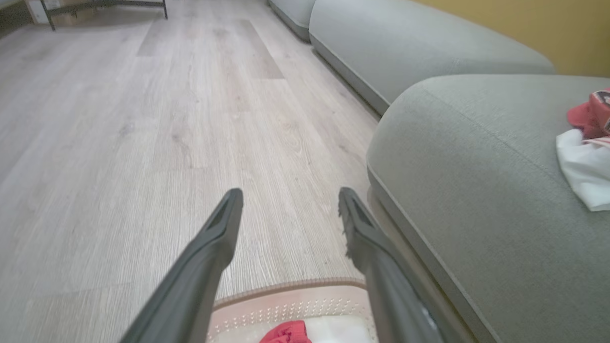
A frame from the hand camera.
Q1. Which has the lower depth value, the red cloth at <283, 341> or pixel <337, 39>? Answer in a sentence.
A1. It's the red cloth at <283, 341>.

Q2. Can you tell how far pixel <157, 256> is from the camera (cm)? Round it. Tell me briefly.
A2. Roughly 51 cm.

Q3. does pixel <351, 84> sit further than 76 cm away from the lens
Return a boolean.
A3. true

Q4. What's the distance from my viewpoint to pixel <481, 144> (cm)? Round it. Answer in a sentence.
A4. It's 38 cm away.

Q5. Of pixel <64, 208> and pixel <361, 32>, which one is farther from the camera? Answer in a sentence.
A5. Pixel <361, 32> lies farther out.

Q6. i need the depth for pixel <100, 255>
Report lengths in cm. Round it. Tell me briefly.
A6. Looks like 49 cm.

Q7. How far is it from the red cloth at <283, 341> over to pixel <337, 39> (cm)? Round it. Answer in a sentence.
A7. The distance is about 127 cm.

